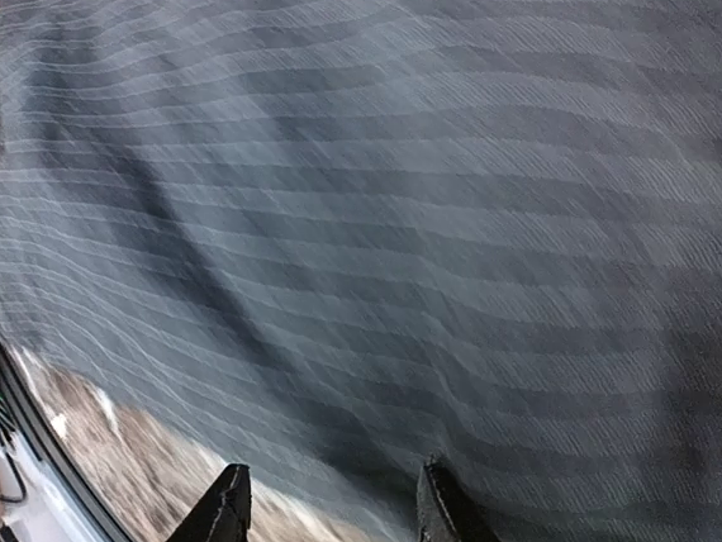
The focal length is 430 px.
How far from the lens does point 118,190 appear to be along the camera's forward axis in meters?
0.127

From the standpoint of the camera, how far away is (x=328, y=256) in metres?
0.093

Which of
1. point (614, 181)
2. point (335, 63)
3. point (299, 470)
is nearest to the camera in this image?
point (614, 181)

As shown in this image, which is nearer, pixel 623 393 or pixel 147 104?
pixel 623 393

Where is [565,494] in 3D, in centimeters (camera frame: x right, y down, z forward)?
(4.3, 4.6, 7.5)

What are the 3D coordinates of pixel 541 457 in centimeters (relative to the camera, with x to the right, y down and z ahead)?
(3.7, 3.8, 7.7)

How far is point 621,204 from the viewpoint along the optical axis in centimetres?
6.5

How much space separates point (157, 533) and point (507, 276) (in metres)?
0.200

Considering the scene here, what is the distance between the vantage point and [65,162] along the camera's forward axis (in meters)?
0.138

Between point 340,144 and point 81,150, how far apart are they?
112 mm

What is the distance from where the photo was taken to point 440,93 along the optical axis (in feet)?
0.252

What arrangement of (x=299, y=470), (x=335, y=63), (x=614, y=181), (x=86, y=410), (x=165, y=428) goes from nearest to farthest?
1. (x=614, y=181)
2. (x=335, y=63)
3. (x=299, y=470)
4. (x=165, y=428)
5. (x=86, y=410)

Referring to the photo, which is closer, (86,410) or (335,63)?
(335,63)

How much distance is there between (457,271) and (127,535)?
0.779ft

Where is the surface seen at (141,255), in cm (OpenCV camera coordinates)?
(-6.8, -0.5, 12.3)

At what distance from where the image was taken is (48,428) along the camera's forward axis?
21.8cm

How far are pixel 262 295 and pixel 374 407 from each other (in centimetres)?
3.8

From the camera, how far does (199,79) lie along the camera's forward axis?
0.340ft

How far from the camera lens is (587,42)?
62 mm

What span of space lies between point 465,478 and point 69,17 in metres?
0.221

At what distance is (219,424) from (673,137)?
13.2cm

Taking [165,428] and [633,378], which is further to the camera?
[165,428]

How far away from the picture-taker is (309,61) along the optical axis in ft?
0.289
